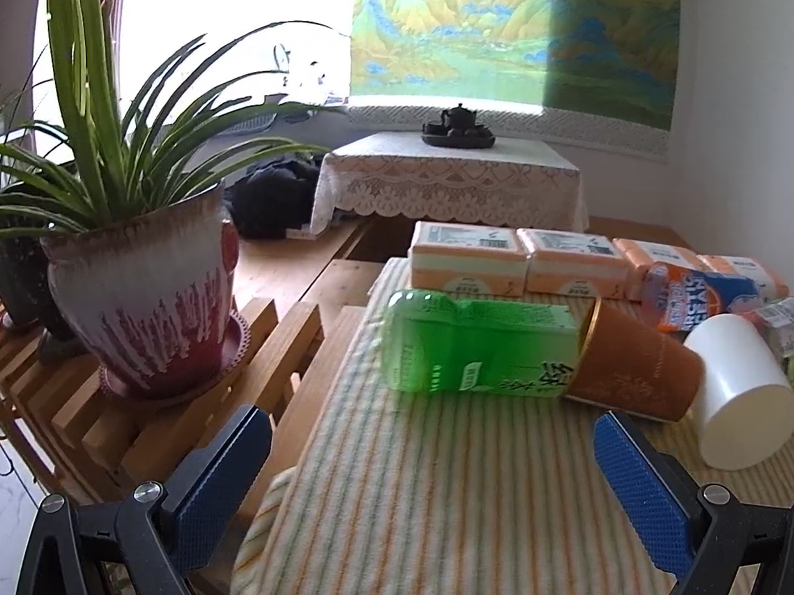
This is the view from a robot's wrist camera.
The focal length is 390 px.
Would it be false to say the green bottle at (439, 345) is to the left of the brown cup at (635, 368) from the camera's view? no
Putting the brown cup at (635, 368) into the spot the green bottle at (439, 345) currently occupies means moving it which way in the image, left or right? left
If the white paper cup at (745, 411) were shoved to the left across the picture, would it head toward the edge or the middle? the middle
